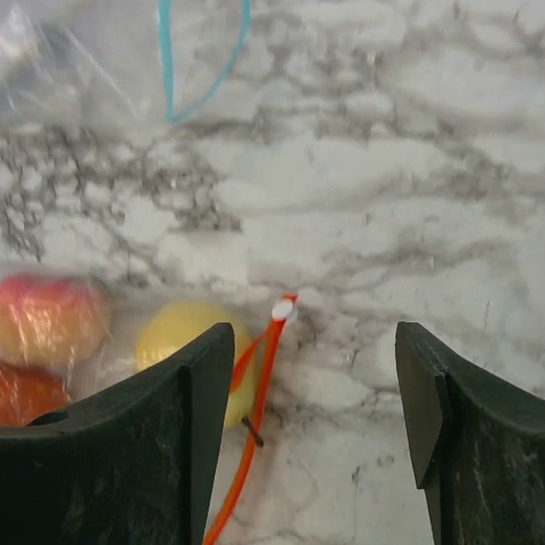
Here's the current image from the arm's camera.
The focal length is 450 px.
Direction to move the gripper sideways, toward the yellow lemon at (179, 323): left.
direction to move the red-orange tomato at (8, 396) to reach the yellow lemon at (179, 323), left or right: right
